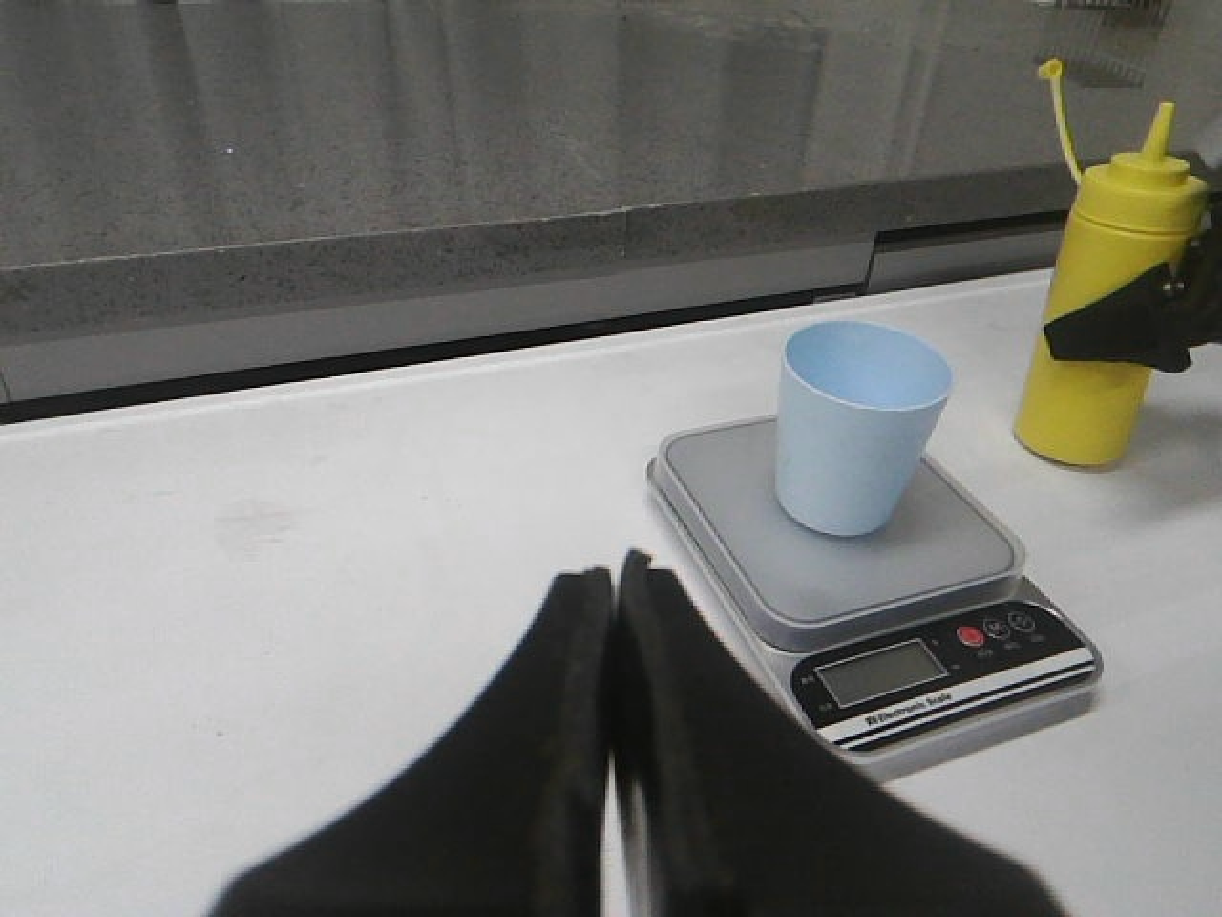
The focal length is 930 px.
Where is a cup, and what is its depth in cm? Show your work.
Pixel: (863, 386)
Endpoints: (842, 536), (874, 326)
Apparent size = √((874 − 842)² + (536 − 326)²) = 212 px
Actual size ≈ 10.1 cm
Distance from the camera = focal length × actual size ÷ apparent size = 930 × 10.1 ÷ 212 = 44.3 cm
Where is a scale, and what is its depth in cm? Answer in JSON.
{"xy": [909, 644], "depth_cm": 41.6}
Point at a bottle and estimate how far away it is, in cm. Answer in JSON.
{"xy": [1138, 205], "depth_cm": 46.9}
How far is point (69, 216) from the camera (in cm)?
54.8
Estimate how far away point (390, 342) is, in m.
0.612
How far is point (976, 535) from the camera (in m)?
0.456
